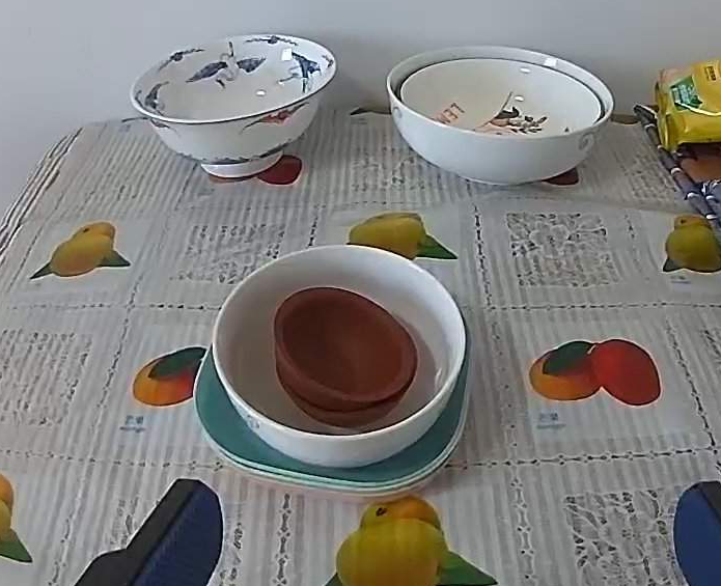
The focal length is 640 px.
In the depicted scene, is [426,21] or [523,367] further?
[426,21]

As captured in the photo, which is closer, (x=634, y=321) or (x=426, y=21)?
(x=634, y=321)

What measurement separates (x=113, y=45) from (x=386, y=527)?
0.552 metres

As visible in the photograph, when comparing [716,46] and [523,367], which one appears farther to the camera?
[716,46]

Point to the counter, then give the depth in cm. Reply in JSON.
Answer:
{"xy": [561, 260], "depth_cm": 45.5}

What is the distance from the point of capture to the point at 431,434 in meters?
0.302

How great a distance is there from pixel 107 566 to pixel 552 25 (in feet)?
2.107

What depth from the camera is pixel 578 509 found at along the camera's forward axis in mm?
307

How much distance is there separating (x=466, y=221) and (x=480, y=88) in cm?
18.5

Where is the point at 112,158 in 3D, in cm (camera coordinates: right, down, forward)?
(-24.6, -13.2, 58.8)

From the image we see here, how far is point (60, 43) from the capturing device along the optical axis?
0.597 m

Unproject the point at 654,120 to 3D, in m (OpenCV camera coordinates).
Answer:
(0.298, -0.182, 0.594)

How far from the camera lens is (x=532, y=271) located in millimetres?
446

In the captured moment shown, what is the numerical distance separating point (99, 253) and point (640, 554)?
432 mm

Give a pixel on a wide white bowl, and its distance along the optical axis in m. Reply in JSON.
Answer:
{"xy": [496, 115], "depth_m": 0.591}

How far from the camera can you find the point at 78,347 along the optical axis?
1.335 ft

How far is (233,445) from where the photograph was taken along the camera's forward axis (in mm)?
299

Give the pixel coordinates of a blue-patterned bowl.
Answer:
[234,104]

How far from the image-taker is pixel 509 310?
0.416m

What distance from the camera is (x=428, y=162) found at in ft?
1.705
